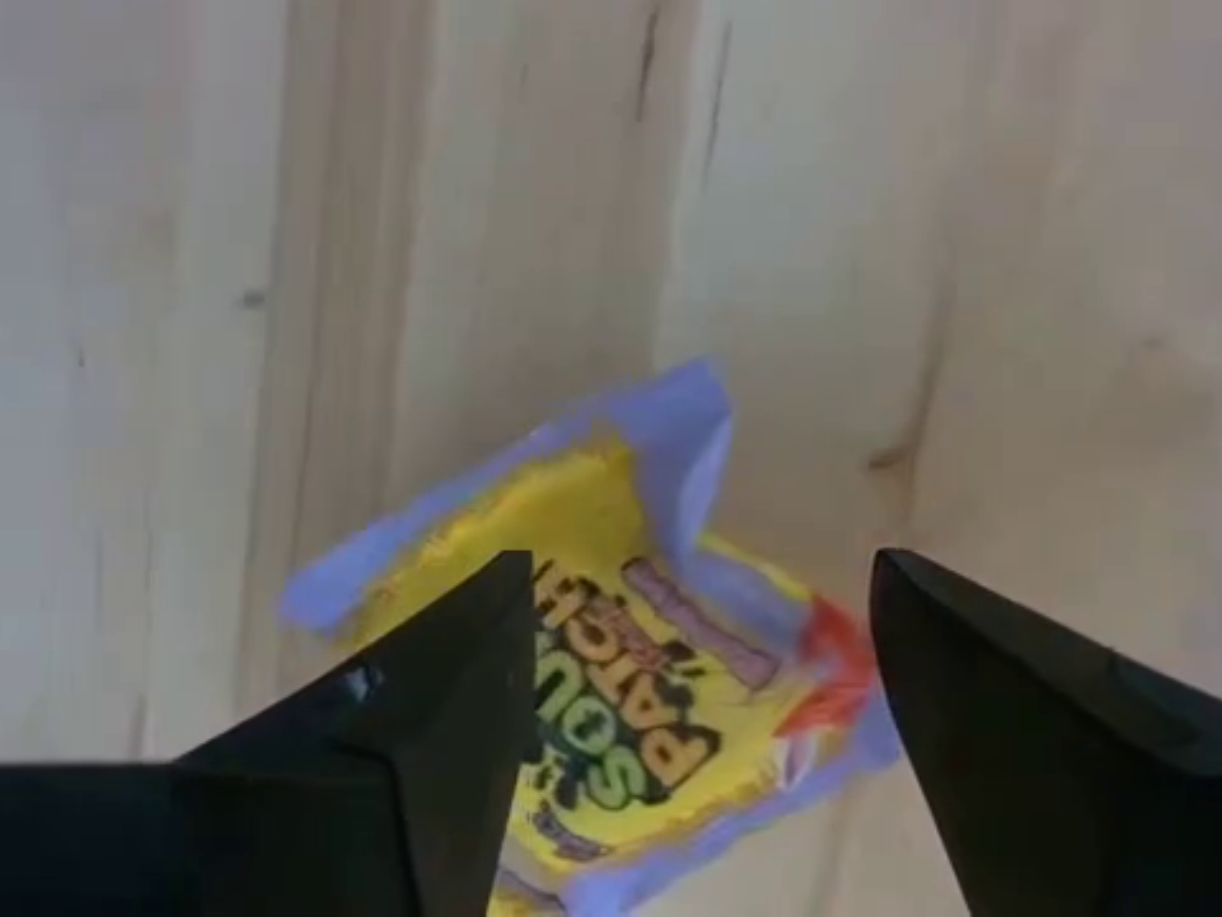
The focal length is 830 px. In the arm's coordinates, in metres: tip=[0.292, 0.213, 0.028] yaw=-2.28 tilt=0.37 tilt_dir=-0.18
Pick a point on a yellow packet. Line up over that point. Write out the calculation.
Yellow packet: pixel (599, 689)
Going straight down, the gripper lands at: (737, 578)
Gap right in the image: about -0.019 m
Gap up in the image: about -0.016 m
Image right, in the arm's axes = (cos(yaw), sin(yaw)) = (cos(-2.28), sin(-2.28)) = (-0.651, -0.759)
Image up, in the arm's axes = (-sin(yaw), cos(yaw)) = (0.759, -0.651)
Move = gap right * image right + gap up * image up = -0.019 * (-0.651, -0.759) + (-0.016) * (0.759, -0.651) = (0.000, 0.025) m
New position = tip + move = (0.292, 0.213) + (0.000, 0.025) = (0.292, 0.238) m
Distance to move = sqrt(0.000^2 + 0.025^2) = 0.025 m
Lined up before the move (within 0.02 m)? 0.025 >= 0.02, so no
